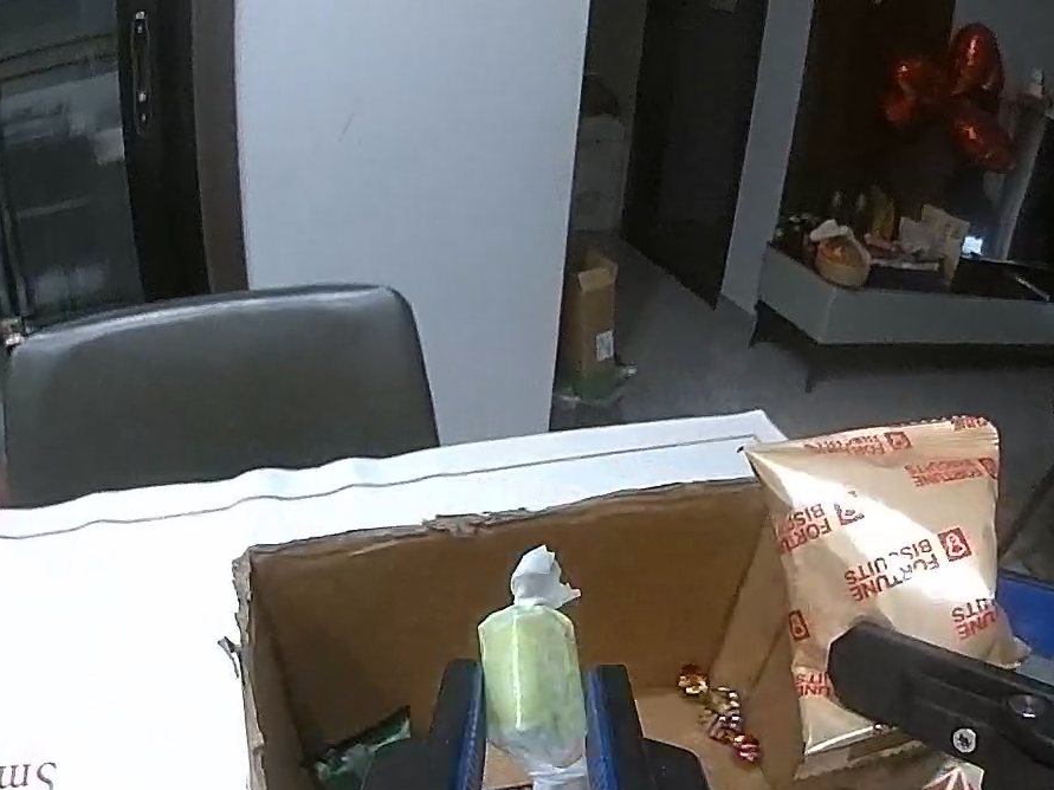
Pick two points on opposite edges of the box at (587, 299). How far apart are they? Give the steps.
Physical size: about 29.0 cm
Edges: (586, 385), (589, 249)
Size in pixels = sqrt((589 - 586)^2 + (385 - 249)^2) = 136 px
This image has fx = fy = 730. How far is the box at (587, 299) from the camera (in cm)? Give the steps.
Depth = focal length * physical size / size in pixels = 730 * 29.0 / 136 = 155.7 cm
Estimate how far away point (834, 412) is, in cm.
217.6
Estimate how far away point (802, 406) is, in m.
2.191
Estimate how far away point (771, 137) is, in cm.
221.5
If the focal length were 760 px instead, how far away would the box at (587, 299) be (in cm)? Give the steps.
Depth = focal length * physical size / size in pixels = 760 * 29.0 / 136 = 162.1 cm
